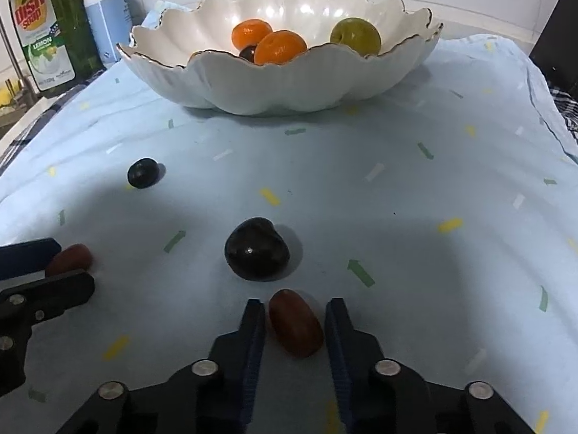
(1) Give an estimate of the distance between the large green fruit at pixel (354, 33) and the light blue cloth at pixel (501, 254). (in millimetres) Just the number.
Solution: 218
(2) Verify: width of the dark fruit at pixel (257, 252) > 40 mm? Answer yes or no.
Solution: no
